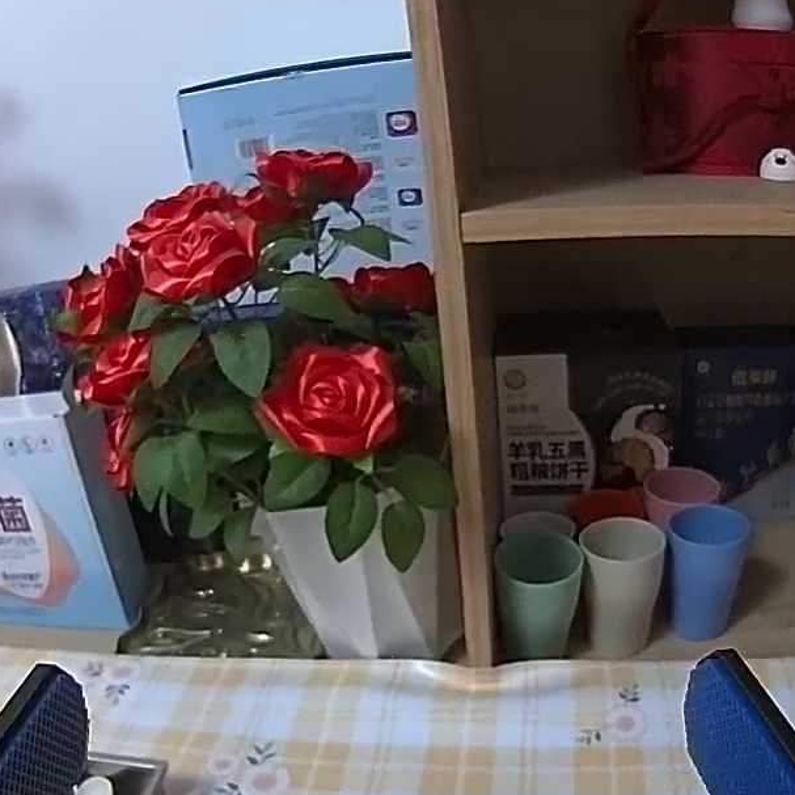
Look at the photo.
Which is nearer the right edge of the frame, the blue cup at (x=707, y=538) or the green cup at (x=533, y=569)? the blue cup
If a crop box centered on the blue cup at (x=707, y=538) were slid until it was centered on the green cup at (x=533, y=569), would it slide left or right? left
